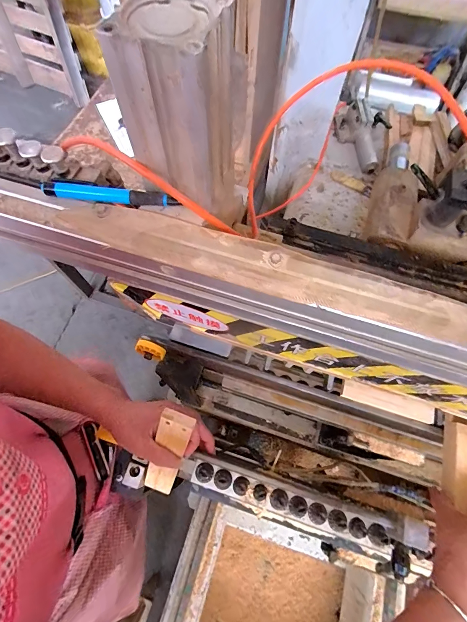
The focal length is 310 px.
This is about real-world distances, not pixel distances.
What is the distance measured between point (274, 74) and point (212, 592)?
1784 millimetres

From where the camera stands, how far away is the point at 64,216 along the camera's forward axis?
10.57 inches

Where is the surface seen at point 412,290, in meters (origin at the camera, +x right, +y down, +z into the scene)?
(0.142, -0.016, 0.247)

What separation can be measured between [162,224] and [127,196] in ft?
0.133

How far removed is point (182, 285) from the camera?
0.304 meters

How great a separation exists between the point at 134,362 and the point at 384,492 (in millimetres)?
1040

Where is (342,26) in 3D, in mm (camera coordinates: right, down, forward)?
(204, -531, 580)

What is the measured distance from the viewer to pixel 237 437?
103.9 cm

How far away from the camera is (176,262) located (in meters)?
0.264

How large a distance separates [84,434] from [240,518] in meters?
0.878

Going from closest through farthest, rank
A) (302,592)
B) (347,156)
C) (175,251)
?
(175,251), (347,156), (302,592)

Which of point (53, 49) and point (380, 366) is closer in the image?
point (380, 366)

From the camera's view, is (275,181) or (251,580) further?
(251,580)

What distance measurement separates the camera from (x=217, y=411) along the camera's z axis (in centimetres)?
89.3

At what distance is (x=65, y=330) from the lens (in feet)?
4.712

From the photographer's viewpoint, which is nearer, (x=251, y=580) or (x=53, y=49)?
(x=251, y=580)

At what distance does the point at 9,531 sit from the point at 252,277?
24.2 cm

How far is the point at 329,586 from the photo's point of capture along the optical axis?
3.506ft

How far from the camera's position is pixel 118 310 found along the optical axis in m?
1.368

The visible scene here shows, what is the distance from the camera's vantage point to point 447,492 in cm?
38.7

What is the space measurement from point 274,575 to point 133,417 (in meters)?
1.091

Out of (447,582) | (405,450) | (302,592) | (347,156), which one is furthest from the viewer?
(302,592)

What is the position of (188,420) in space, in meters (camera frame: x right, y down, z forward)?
(-0.053, 0.130, 0.369)
